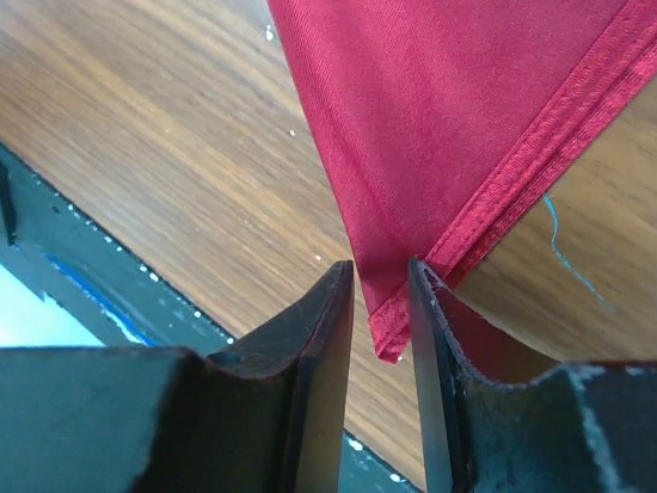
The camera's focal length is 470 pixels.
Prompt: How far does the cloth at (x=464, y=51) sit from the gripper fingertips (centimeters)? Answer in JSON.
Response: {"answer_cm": 7}

